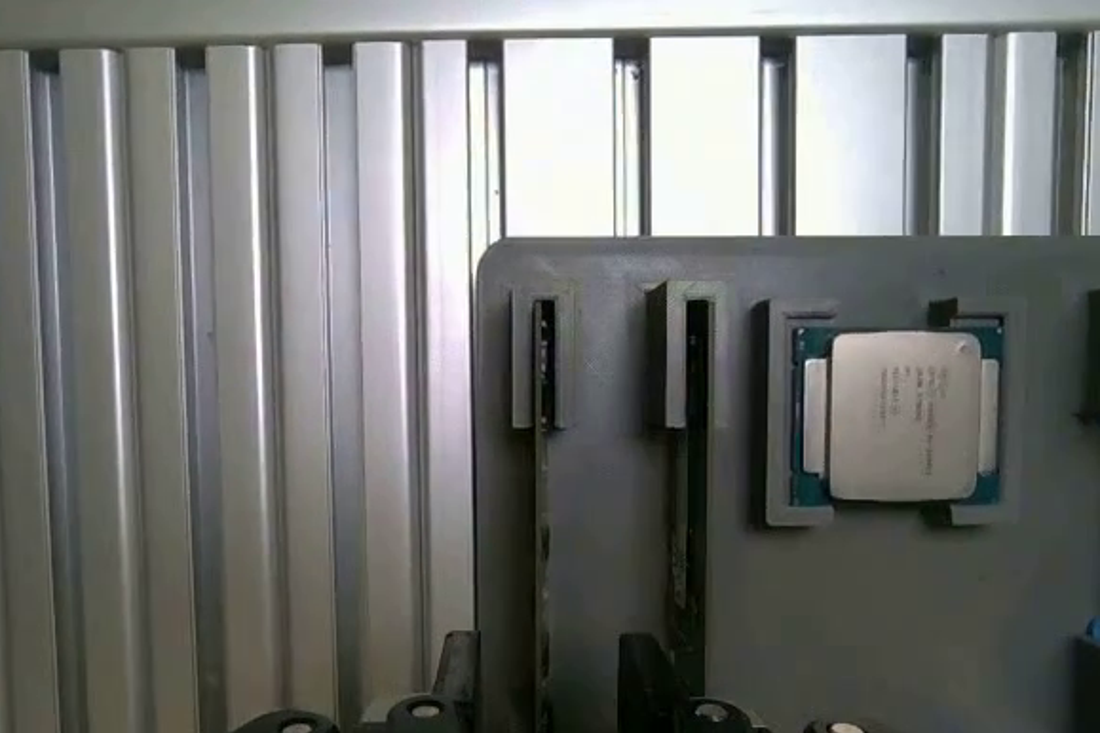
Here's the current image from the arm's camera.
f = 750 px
the processor chip near x=891, y=413 measured width ... 3.8 cm.
measured depth of the grey holder plate near x=624, y=549 ... 20.1 cm.
